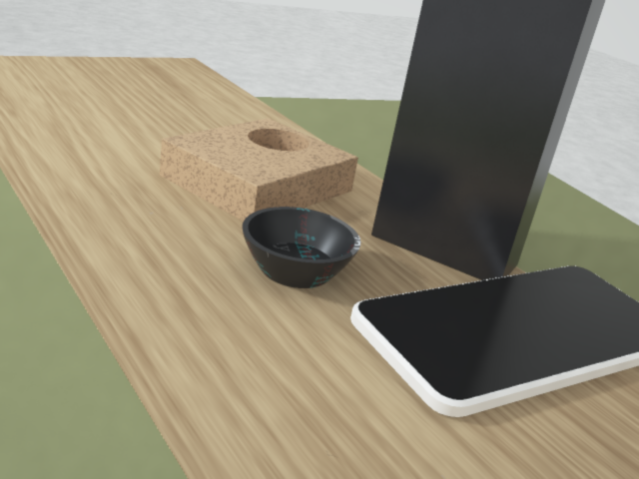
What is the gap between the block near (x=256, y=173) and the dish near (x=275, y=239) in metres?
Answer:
0.020
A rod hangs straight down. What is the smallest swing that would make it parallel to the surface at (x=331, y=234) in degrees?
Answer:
26
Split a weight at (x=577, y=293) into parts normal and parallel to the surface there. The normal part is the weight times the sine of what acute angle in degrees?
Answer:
90
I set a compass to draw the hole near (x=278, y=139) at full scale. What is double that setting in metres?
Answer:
0.040
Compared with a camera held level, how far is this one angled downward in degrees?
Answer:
27
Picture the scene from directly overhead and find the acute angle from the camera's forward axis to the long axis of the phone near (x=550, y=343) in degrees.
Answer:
56
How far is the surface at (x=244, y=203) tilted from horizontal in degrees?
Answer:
90
